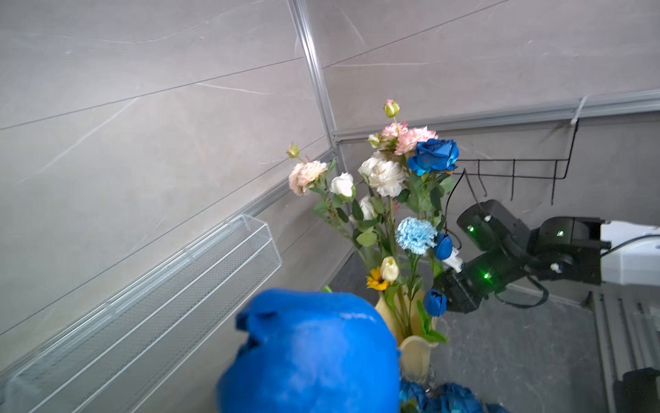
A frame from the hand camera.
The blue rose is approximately 5.2 cm in width.
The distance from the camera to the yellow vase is 45.0 cm.
